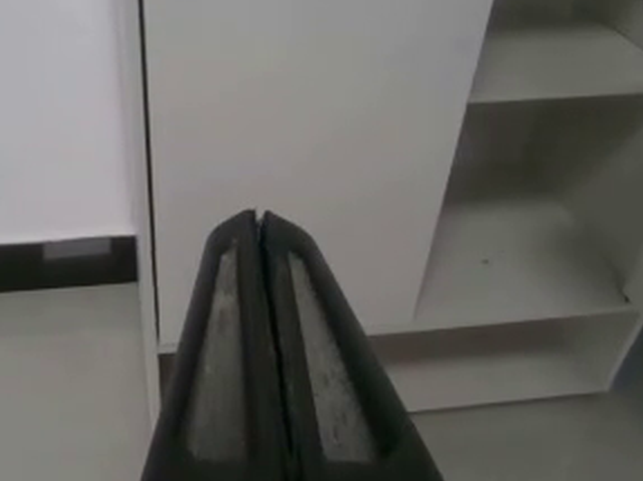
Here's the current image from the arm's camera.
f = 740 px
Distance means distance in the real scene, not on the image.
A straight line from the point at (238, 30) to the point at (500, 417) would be 0.518 metres long.
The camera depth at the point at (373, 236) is 0.611 metres.
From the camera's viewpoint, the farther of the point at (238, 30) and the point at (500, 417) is the point at (500, 417).
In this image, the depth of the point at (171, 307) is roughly 0.586 metres.
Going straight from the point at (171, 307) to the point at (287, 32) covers 0.240 metres.
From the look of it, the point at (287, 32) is 0.481 metres from the camera.
